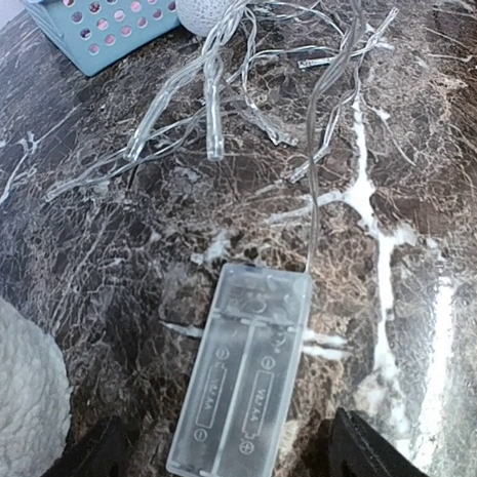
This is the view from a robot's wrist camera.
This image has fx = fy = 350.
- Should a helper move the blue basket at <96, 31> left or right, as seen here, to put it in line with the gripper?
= right
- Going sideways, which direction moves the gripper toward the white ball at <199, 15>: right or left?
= left
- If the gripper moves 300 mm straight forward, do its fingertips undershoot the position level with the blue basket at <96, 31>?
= no
